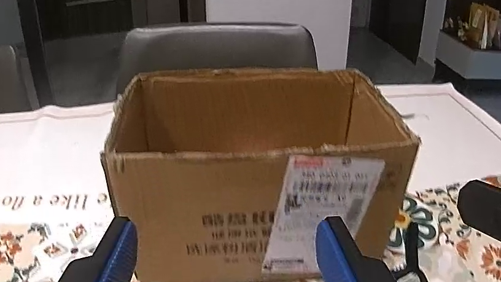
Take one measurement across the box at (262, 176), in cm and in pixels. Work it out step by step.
True size ≈ 20.4 cm
Edges: (257, 68), (268, 281)
Size in the image = √((268 - 257)² + (281 - 68)²) = 213 px
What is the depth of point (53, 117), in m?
0.614
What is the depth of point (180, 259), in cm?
30.2
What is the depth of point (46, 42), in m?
3.145
